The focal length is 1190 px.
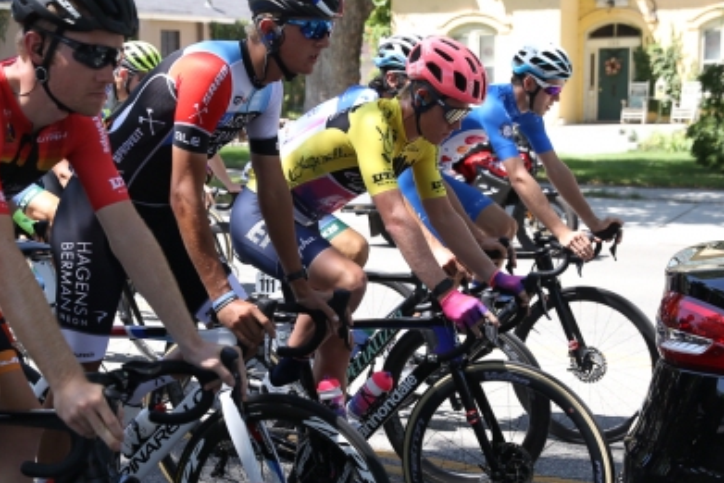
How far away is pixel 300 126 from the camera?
5.76m

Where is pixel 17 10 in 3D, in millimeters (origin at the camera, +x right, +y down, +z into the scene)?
(-943, -634, 3251)

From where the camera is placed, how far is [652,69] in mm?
43570

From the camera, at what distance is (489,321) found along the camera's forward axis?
458 centimetres

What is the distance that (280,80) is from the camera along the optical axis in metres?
4.72

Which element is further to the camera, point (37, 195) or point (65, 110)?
point (37, 195)

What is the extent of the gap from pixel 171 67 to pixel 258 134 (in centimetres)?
43

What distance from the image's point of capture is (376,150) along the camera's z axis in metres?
4.86

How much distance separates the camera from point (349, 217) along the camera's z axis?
1601cm

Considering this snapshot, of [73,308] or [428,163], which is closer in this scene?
[73,308]

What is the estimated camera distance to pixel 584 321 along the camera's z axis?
626 centimetres

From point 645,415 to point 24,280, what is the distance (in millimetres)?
1859

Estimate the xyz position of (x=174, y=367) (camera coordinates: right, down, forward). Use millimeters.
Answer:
(-501, 337, 3168)

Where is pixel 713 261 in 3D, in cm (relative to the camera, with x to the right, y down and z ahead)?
(109, 6, 377)

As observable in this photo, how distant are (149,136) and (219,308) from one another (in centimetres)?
105

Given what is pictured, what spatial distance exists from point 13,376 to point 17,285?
65 cm

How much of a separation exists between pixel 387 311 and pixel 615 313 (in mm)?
1232

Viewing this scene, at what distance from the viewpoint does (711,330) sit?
3393 mm

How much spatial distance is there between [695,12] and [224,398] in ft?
138

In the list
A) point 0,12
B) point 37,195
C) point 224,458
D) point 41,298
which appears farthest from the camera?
point 0,12

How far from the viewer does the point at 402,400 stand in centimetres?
490

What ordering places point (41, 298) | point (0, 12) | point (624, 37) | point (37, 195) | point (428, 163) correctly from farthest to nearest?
point (624, 37), point (0, 12), point (37, 195), point (428, 163), point (41, 298)

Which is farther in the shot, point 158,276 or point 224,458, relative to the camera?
point 224,458
